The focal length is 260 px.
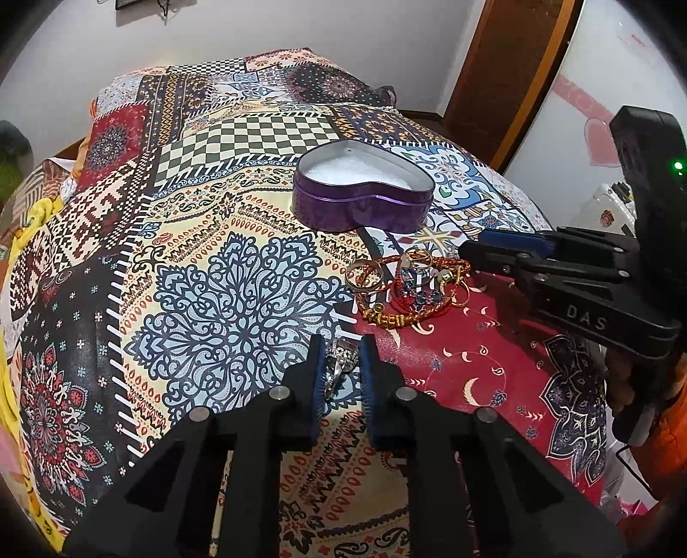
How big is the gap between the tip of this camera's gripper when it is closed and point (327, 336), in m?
0.010

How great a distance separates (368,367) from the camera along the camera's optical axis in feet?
0.320

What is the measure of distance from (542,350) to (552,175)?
114.6cm

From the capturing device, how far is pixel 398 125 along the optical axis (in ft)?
1.119

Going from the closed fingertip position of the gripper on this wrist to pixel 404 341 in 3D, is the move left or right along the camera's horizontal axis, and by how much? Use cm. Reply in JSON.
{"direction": "right", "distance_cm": 3.1}

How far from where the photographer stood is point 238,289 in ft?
0.490

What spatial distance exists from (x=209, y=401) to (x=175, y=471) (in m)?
0.068

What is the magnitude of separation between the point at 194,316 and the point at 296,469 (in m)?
0.099

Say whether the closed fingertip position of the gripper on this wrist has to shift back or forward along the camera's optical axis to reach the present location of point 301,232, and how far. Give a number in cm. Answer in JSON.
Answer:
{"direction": "forward", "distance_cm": 4.0}

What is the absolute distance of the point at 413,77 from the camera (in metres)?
1.523

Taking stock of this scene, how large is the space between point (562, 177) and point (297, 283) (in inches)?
47.04

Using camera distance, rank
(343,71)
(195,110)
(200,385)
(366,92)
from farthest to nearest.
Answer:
(343,71), (366,92), (195,110), (200,385)

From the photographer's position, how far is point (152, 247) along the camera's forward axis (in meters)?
0.150

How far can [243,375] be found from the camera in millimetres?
121

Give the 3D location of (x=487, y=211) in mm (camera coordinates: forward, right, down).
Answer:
(218, 134, -61)

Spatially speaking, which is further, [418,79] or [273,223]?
[418,79]

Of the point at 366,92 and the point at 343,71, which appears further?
the point at 343,71

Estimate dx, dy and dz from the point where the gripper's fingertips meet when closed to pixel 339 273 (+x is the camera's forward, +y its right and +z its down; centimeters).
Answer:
(2.7, -0.3, -3.7)

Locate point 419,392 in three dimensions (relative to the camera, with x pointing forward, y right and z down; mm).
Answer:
(79, 24, 38)

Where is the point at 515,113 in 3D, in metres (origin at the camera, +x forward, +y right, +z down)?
(1.232, 1.130, -1.081)

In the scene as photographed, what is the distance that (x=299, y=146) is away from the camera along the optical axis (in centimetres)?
25.1

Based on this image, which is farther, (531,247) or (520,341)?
(531,247)

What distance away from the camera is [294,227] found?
0.173m

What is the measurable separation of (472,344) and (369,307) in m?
0.062

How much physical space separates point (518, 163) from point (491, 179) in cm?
99.4

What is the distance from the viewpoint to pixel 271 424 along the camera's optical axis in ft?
0.213

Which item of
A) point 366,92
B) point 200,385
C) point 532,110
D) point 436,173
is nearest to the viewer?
point 200,385
